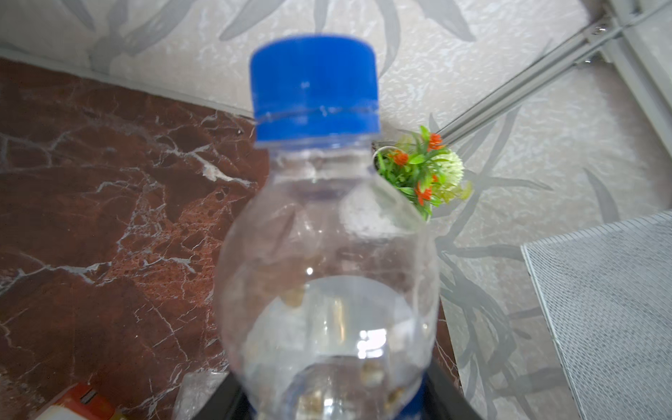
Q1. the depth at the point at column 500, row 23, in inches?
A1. It's roughly 13.6 inches from the lens.

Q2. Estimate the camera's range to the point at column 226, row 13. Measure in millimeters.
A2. It's 283 millimeters away.

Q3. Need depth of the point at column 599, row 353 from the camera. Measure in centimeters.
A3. Close to 32.7 centimeters.

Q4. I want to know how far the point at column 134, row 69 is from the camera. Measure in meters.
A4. Close to 0.319 meters.

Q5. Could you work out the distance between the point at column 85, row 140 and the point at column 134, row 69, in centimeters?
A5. Best guess: 11.1 centimeters.

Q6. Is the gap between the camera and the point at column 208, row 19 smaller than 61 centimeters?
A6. Yes

